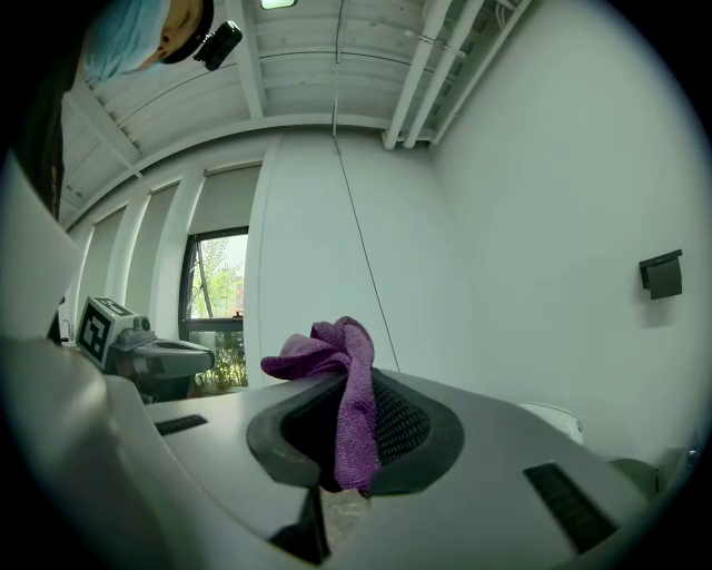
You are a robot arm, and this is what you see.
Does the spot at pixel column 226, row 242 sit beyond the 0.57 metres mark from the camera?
Yes.
